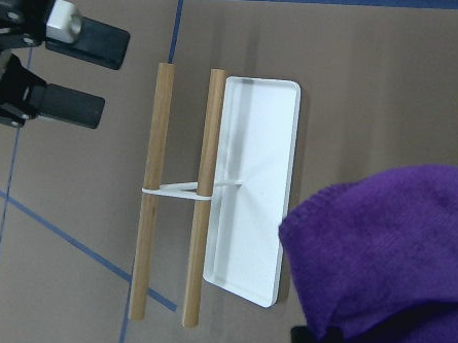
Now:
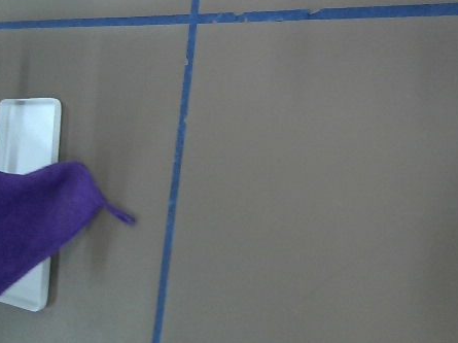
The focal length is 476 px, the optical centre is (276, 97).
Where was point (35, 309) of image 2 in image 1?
[265, 304]
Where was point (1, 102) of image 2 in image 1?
[227, 79]
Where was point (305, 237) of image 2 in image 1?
out of view
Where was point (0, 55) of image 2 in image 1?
[223, 27]
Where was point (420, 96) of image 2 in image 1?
out of view
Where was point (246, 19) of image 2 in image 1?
out of view
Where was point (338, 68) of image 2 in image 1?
out of view
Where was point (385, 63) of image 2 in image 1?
out of view
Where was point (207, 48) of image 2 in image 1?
out of view
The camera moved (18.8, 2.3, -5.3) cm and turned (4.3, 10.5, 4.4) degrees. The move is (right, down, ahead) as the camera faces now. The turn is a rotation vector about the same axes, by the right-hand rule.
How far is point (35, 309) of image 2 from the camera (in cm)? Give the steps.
Match in image 1: (265, 304)
Lens distortion: small
Without the rotation = (265, 304) rotated by (-4.3, -10.5, -4.4) degrees = (193, 356)
Disparity in x = 193 - 35 = 158 px
Pixels from centre = 193 - 276 = -83 px
Depth = (focal length * move right - pixels from centre * move ahead) / disparity = (476 * 18.8 - (-83) * (-5.3)) / 158 = (8948.8 - 439.9) / 158 = 8508.9 / 158 = 53.9 cm
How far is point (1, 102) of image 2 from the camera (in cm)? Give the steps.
Match in image 1: (227, 79)
Lens distortion: small
Without the rotation = (227, 79) rotated by (-4.3, -10.5, -4.4) degrees = (136, 122)
Disparity in x = 136 - 1 = 135 px
Pixels from centre = 136 - 276 = -140 px
Depth = (focal length * move right - pixels from centre * move ahead) / disparity = (476 * 18.8 - (-140) * (-5.3)) / 135 = (8948.8 - 742) / 135 = 8206.8 / 135 = 60.8 cm
